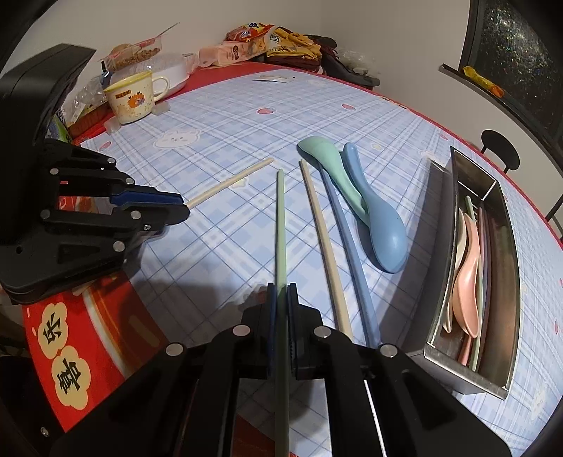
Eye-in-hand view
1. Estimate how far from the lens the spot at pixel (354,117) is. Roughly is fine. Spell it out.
Thirty-one centimetres.
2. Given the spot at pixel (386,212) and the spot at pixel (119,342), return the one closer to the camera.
The spot at pixel (119,342).
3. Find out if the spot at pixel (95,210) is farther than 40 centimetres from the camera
No.
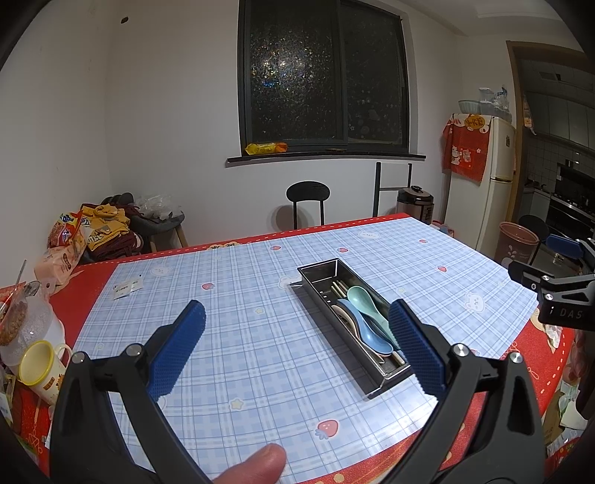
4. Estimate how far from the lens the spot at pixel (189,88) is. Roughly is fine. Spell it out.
One hundred centimetres.
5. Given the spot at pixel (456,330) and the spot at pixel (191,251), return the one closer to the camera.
The spot at pixel (456,330).
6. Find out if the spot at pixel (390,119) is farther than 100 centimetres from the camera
Yes.
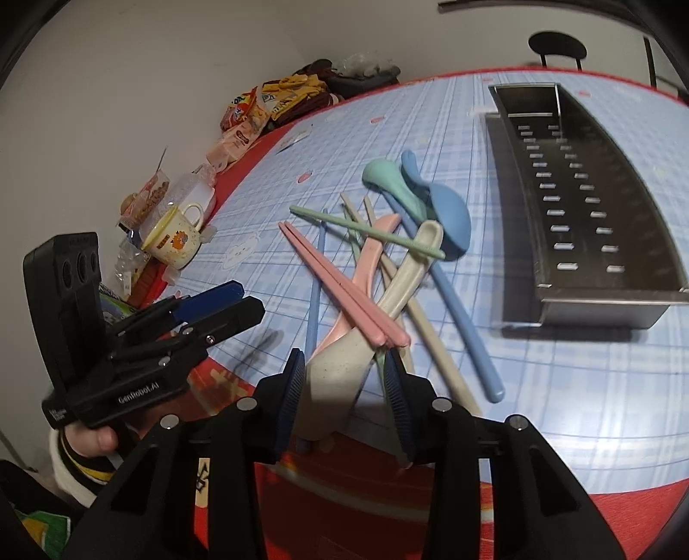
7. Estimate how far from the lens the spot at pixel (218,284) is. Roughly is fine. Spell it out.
Thirty-one centimetres.
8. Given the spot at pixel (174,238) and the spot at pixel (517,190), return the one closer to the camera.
The spot at pixel (517,190).
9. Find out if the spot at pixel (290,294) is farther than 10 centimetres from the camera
Yes.
